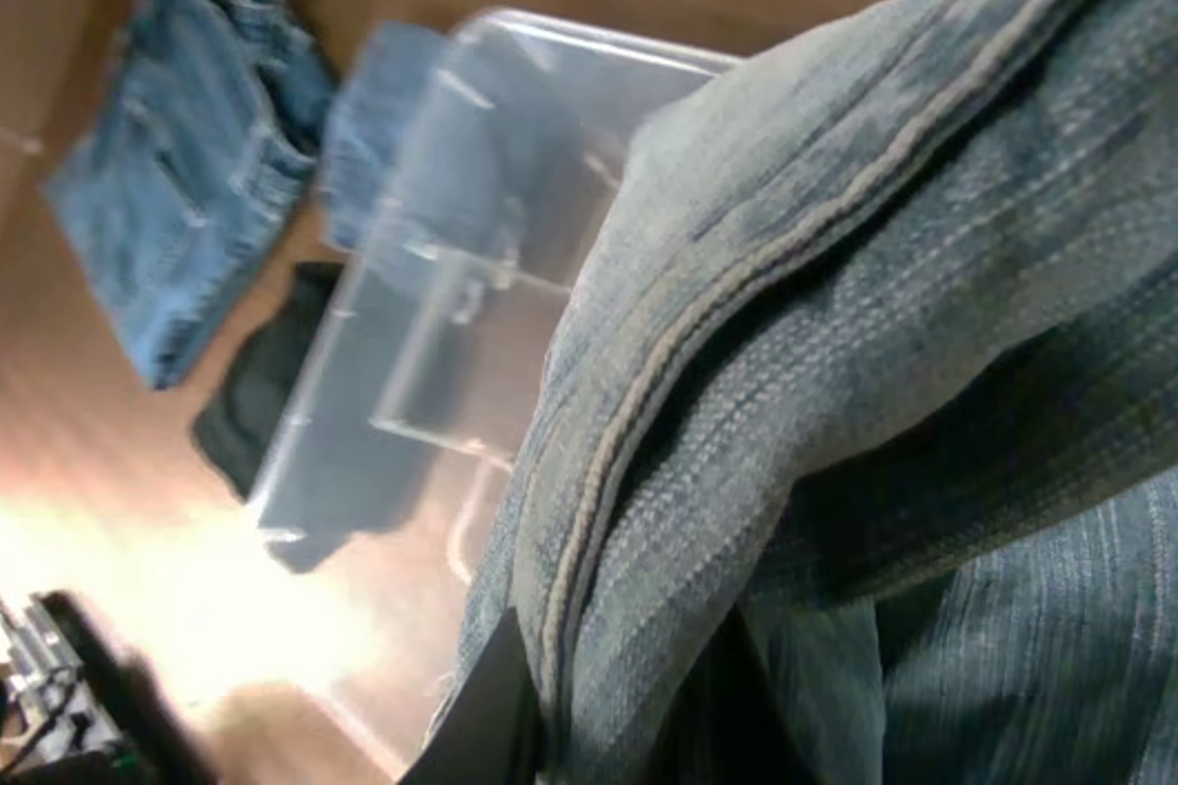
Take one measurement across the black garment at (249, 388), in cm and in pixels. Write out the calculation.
Physical span ~ 15.2 cm
Opposite edges: (217, 467), (303, 262)
Apparent span = sqrt((303 - 217)**2 + (467 - 262)**2) = 222 px
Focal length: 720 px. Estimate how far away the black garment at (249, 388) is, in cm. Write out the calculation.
Distance from the camera = focal length * physical span / apparent span = 720 * 15.2 / 222 = 49.3 cm
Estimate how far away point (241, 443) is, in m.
0.47
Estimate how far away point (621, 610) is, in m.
0.07
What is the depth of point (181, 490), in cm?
55.5
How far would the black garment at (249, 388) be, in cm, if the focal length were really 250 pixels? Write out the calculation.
Distance from the camera = focal length * physical span / apparent span = 250 * 15.2 / 222 = 17.1 cm
